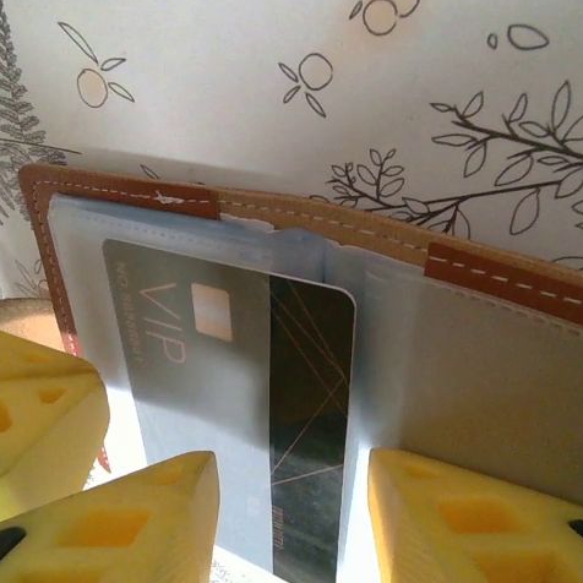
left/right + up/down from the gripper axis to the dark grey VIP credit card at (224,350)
1.4 cm left and 1.9 cm up in the end effector's frame.

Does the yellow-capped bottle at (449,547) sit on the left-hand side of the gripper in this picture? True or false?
The camera can't see the yellow-capped bottle from here.

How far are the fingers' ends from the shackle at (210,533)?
I can't see the shackle here.

